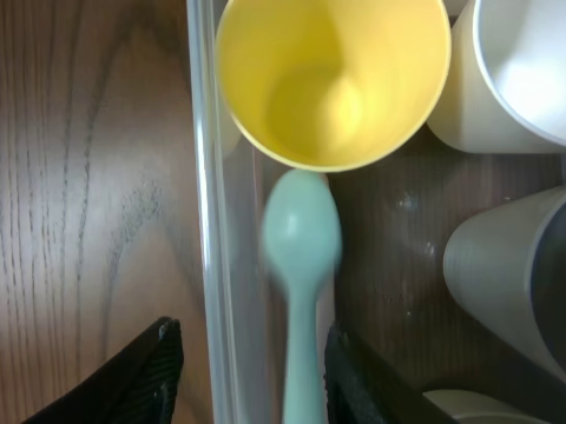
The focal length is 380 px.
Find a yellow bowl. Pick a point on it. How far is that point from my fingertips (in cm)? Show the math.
Where the fingertips would meet: at (248, 350), depth ~ 9.5 cm
Yellow bowl: at (331, 65), depth ~ 19.6 cm
Forward = object depth - fingertip depth = 19.6 - 9.5 = 10.1 cm
Right of the fingertips ~ 4.3 cm
Down from the fingertips ~ -10.9 cm
Distance = sqrt(forward**2 + right**2 + down**2) = sqrt(10.1**2 + 4.3**2 + (-10.9)**2) = 15.5 cm
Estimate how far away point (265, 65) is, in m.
0.177
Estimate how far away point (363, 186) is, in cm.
20.7
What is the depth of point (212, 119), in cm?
12.0
